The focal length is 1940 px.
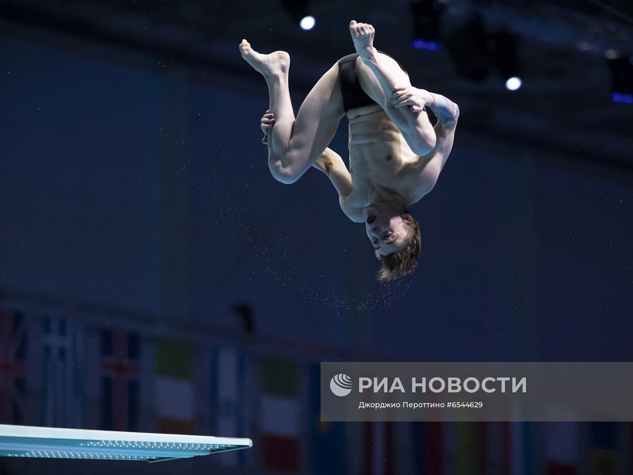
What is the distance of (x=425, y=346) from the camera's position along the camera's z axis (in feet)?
50.3

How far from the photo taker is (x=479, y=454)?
1486cm

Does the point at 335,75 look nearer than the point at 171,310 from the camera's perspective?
Yes

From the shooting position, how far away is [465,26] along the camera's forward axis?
14115 mm

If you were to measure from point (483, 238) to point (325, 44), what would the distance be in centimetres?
211

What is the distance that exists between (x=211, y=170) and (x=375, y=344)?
74.2 inches

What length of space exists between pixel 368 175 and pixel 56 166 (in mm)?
6369

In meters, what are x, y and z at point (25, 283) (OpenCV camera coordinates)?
(-2.09, 0.33, 13.97)

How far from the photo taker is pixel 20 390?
13.5m

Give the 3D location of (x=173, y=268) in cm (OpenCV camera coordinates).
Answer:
(-111, 24, 1503)

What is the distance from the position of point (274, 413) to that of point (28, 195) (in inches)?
96.1

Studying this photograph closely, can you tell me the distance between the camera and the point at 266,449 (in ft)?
47.0

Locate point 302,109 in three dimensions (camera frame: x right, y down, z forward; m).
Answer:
(-0.06, -0.55, 8.39)

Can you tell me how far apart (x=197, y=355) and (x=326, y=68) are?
2.86m

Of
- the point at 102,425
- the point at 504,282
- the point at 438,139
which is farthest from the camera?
the point at 504,282

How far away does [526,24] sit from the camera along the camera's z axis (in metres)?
13.6

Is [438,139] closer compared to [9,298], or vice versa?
[438,139]

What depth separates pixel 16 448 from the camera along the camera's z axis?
6.38m

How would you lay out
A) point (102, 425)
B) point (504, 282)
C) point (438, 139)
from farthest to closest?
1. point (504, 282)
2. point (102, 425)
3. point (438, 139)

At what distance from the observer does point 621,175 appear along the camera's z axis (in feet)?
55.0

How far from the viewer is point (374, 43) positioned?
15444 mm

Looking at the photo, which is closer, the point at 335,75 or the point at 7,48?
the point at 335,75

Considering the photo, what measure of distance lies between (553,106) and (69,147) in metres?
4.27
